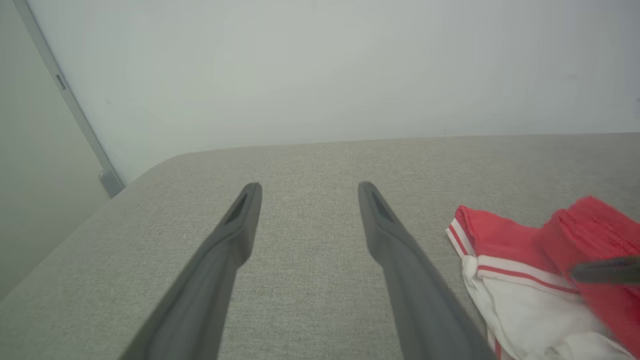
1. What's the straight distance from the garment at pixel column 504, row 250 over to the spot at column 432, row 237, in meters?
0.061 meters.
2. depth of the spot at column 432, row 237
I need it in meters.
0.247 meters.
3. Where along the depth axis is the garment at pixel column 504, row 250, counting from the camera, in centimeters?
20.2 centimeters.
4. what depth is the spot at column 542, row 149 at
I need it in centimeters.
37.9 centimeters.
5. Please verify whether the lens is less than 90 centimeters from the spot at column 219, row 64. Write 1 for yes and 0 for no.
1
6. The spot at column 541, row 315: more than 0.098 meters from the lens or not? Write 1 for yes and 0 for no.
1
